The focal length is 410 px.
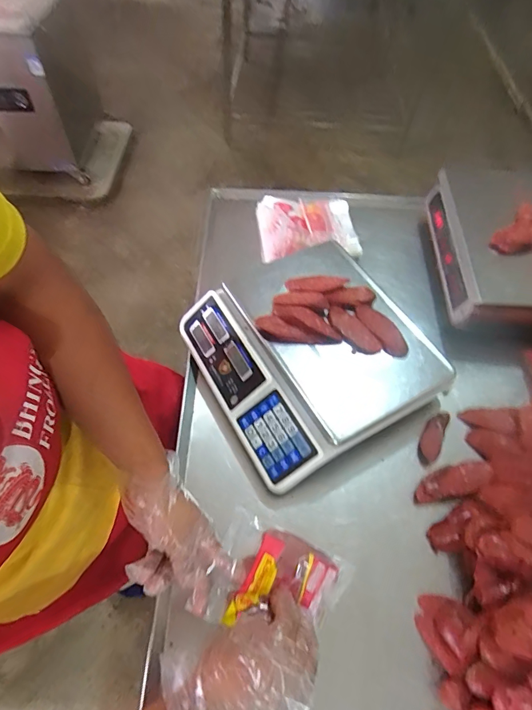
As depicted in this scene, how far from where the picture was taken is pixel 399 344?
0.613 meters

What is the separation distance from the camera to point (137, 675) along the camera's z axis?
3.589 ft

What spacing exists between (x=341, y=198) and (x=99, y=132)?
1883 mm

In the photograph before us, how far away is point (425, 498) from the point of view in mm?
589

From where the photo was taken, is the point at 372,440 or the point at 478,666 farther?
the point at 372,440

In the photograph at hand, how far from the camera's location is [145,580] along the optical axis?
46.8cm

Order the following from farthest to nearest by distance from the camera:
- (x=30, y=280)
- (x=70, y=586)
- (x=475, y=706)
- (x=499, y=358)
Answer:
(x=499, y=358)
(x=70, y=586)
(x=475, y=706)
(x=30, y=280)

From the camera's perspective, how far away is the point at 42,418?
38.0 centimetres

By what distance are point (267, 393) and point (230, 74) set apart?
203.4 centimetres

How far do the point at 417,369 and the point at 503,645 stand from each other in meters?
0.337

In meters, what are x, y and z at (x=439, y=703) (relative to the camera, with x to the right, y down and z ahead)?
(0.198, 0.399, 0.459)

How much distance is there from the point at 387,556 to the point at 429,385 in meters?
0.246

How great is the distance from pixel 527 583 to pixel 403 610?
14.9 cm

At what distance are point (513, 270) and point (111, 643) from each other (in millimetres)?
1369

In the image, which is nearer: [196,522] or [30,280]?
[30,280]

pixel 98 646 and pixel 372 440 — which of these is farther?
pixel 98 646

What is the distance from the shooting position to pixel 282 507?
58.0 centimetres

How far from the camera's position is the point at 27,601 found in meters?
0.460

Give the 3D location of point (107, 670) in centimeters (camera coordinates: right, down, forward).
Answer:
(-43.7, 87.0, 109.8)

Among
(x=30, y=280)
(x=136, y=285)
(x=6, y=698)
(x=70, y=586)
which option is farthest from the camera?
(x=136, y=285)

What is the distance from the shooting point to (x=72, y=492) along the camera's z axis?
1.557 feet

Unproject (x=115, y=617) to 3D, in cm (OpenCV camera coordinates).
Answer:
(-43.2, 75.6, 114.8)

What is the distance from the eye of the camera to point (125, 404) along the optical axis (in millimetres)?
451
